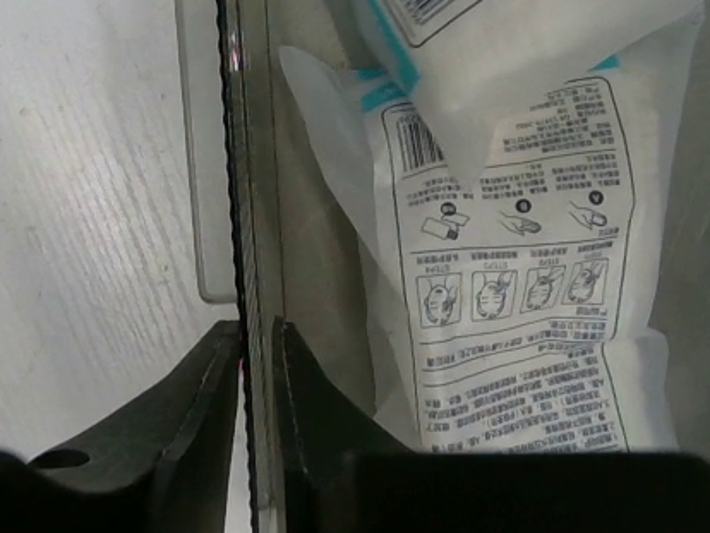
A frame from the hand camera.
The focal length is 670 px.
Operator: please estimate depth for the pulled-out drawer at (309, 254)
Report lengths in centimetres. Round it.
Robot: around 19 cm
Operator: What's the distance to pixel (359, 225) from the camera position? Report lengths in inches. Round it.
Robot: around 6 in
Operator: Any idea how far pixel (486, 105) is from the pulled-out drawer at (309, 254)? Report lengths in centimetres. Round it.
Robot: around 7 cm
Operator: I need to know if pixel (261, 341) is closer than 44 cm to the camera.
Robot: yes
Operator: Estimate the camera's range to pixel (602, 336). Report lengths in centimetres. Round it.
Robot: around 16 cm
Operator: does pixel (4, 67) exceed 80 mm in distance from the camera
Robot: yes
